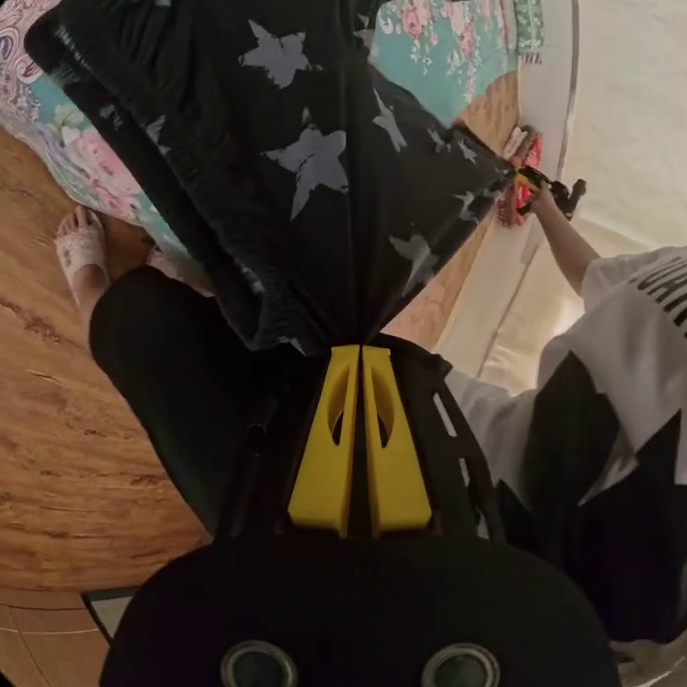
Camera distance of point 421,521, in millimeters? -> It's roughly 58 millimeters from the lens.
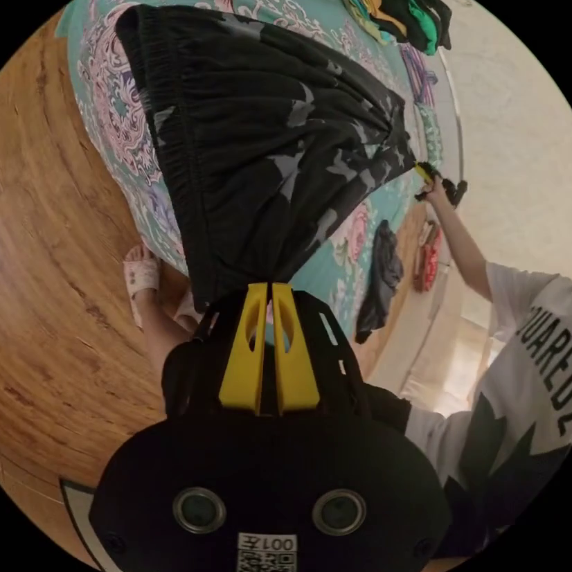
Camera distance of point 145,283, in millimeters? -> It's roughly 462 millimeters from the lens.
